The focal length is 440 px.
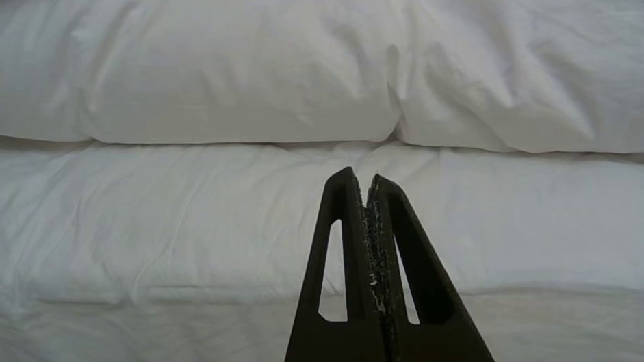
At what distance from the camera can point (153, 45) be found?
1.305 feet

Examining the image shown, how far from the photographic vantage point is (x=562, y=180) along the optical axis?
40.2 centimetres

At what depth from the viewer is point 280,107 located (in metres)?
0.41

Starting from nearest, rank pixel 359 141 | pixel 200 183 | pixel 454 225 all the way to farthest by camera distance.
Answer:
pixel 454 225
pixel 200 183
pixel 359 141

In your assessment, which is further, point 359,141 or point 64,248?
point 359,141

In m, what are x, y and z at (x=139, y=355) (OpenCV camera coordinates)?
(-0.172, 0.164, 0.408)

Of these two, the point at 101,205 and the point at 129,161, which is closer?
the point at 101,205

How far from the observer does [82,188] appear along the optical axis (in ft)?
1.38

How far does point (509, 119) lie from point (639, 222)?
14.4 centimetres

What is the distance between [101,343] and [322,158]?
0.27 m

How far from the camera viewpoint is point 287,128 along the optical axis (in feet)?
1.39

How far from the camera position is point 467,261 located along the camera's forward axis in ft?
1.17

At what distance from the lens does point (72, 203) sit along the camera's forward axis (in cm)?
40.9

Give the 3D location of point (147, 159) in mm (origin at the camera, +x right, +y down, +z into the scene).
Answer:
(-176, -22, 452)

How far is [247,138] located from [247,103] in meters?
0.04

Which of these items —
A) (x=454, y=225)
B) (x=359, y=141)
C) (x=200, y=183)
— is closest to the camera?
(x=454, y=225)

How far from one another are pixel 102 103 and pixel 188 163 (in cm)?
9.3

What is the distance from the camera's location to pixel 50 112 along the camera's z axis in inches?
16.74

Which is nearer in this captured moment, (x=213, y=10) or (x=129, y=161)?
(x=213, y=10)

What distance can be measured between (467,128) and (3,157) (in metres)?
0.46

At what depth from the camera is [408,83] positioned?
1.252 feet

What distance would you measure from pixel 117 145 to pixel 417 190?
0.32m

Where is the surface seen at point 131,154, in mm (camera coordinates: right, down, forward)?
(-195, -26, 459)
